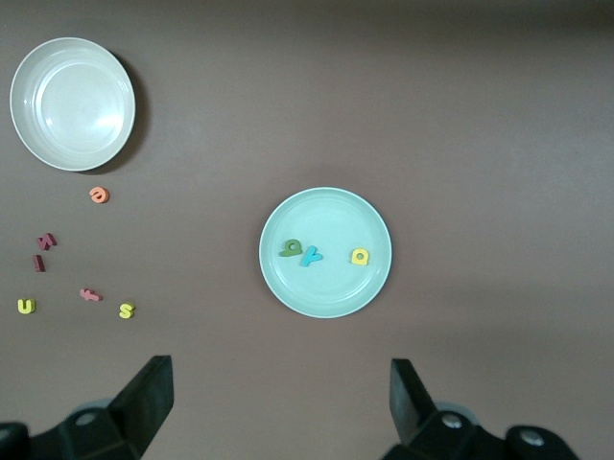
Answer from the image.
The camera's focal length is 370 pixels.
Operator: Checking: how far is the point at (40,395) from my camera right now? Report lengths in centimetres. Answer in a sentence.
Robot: The point at (40,395) lies at roughly 64.3 centimeters from the camera.
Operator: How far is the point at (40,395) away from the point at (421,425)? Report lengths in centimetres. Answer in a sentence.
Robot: The 3D distance between the point at (40,395) and the point at (421,425) comes to 76.7 centimeters.
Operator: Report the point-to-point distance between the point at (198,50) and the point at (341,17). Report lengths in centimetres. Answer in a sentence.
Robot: Measured in 3D, the distance from the point at (198,50) to the point at (341,17) is 22.3 centimeters.
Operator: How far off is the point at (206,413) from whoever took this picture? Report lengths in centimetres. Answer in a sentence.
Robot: The photo places the point at (206,413) at a depth of 62.5 centimeters.
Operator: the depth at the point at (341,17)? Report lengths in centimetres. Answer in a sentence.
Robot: In this image, the depth of the point at (341,17) is roughly 54.9 centimeters.
